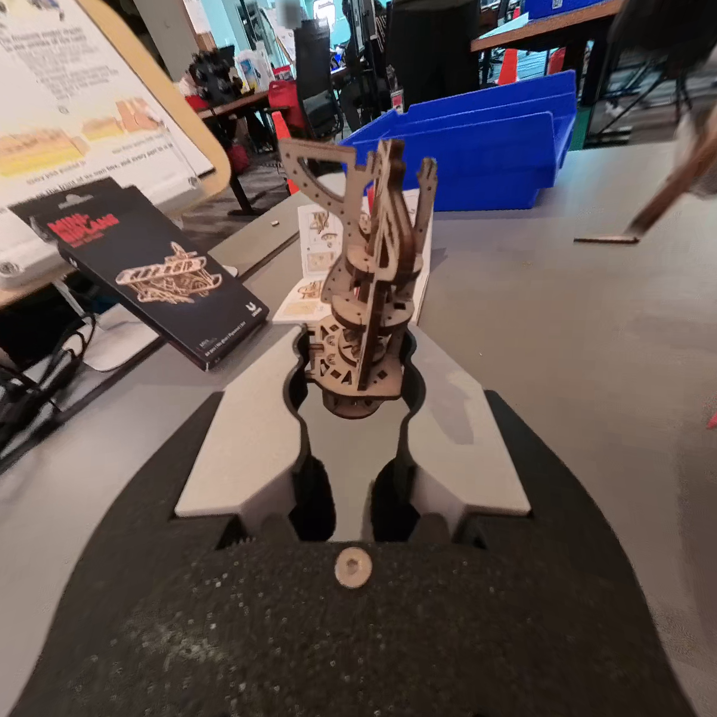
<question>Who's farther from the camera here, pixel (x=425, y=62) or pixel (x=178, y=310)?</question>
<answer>pixel (x=425, y=62)</answer>
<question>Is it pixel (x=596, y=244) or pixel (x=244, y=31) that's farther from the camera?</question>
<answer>pixel (x=244, y=31)</answer>
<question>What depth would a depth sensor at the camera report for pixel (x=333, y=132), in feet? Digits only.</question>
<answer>8.4</answer>
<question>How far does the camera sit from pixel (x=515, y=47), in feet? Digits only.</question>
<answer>4.1</answer>
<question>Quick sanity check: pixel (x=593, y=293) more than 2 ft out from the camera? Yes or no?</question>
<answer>no</answer>
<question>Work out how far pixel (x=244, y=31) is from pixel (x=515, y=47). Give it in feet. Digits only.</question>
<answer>16.9</answer>
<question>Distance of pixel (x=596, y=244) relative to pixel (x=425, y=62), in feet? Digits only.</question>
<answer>5.4</answer>
